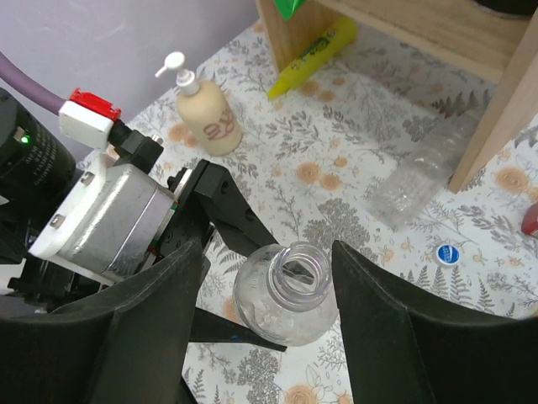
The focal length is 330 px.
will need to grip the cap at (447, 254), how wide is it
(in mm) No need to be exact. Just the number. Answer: 30
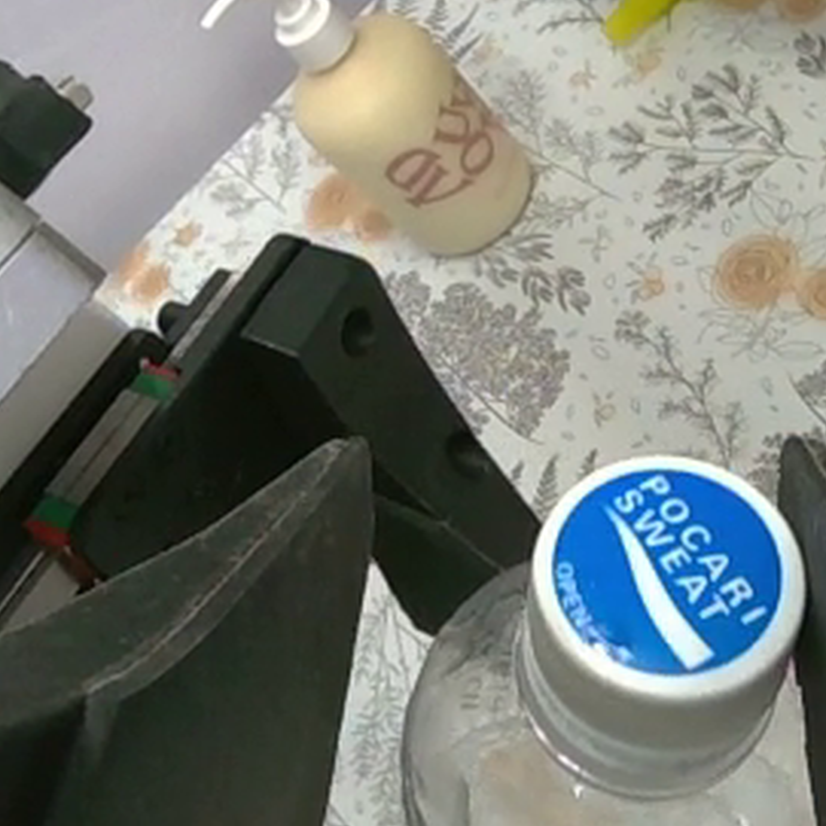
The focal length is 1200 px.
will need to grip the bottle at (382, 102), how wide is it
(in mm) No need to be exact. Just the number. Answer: 76
